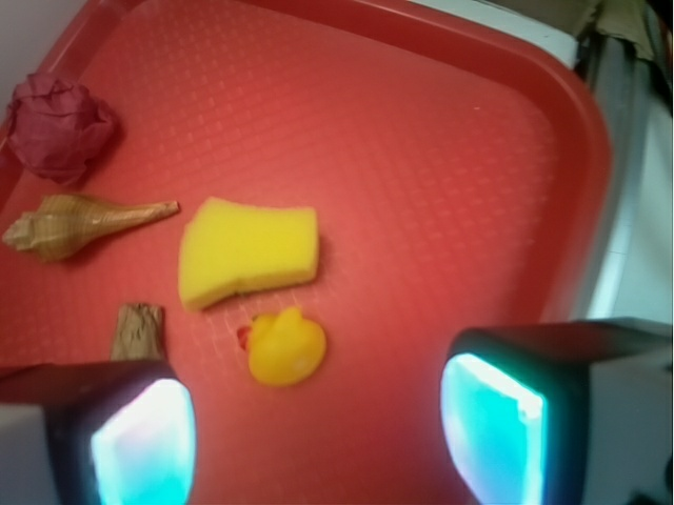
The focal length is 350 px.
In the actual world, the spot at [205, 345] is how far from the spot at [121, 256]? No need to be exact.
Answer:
6 cm
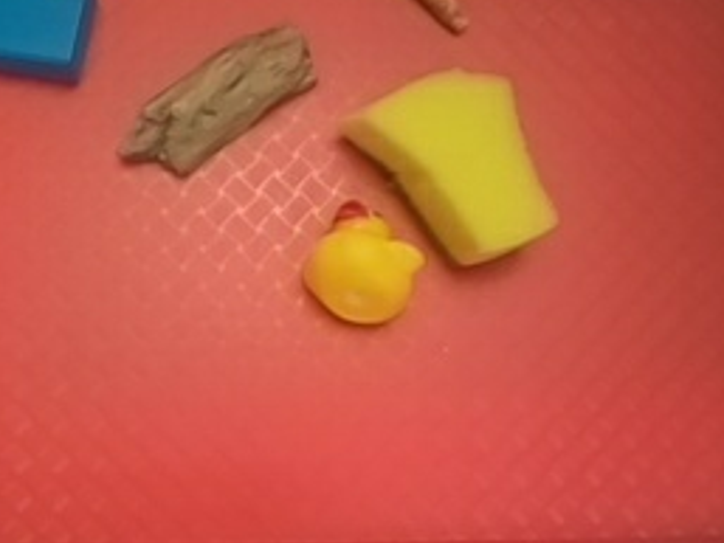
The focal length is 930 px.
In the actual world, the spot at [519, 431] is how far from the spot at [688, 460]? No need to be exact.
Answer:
5 cm
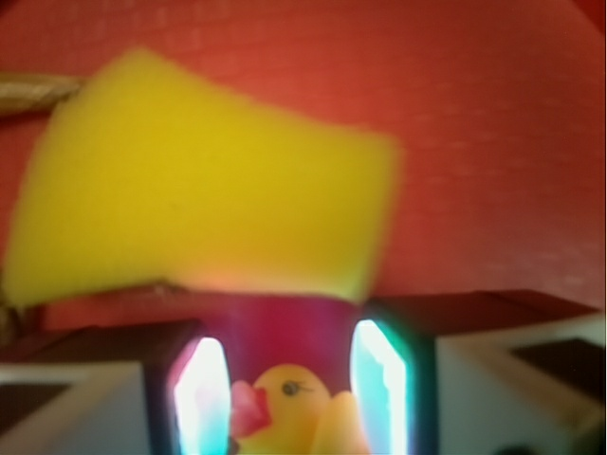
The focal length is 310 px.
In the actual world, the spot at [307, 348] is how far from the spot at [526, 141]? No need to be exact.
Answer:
8 cm
